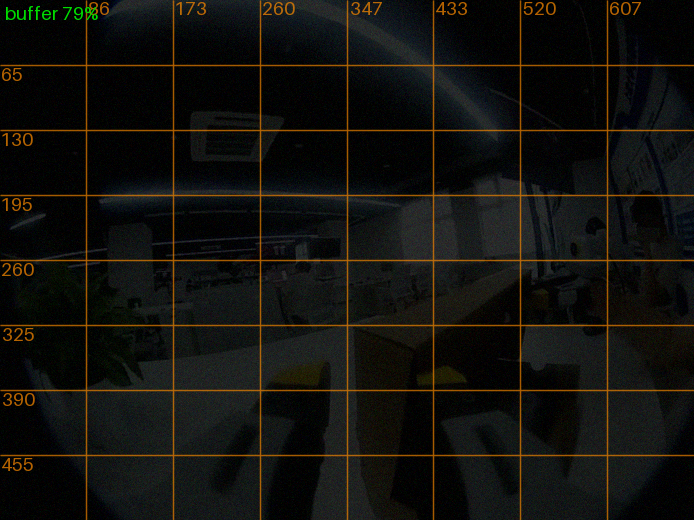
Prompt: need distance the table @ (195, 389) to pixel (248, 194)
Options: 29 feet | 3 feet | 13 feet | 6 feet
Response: 13 feet

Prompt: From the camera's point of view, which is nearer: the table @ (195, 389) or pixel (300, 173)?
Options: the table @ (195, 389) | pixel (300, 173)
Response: the table @ (195, 389)

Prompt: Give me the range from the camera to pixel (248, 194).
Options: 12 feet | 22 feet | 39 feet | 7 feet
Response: 12 feet

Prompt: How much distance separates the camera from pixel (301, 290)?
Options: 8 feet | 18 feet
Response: 8 feet

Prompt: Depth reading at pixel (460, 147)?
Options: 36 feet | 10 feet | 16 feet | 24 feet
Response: 10 feet

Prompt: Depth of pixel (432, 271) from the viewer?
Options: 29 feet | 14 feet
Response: 14 feet

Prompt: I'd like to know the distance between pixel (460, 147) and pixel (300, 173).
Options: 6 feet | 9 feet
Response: 9 feet

